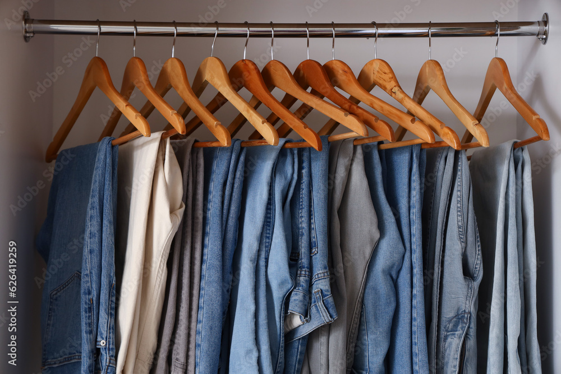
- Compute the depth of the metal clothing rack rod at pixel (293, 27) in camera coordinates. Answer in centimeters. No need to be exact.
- Approximately 107 centimeters
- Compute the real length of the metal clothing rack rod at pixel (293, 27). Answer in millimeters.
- Approximately 950 millimeters
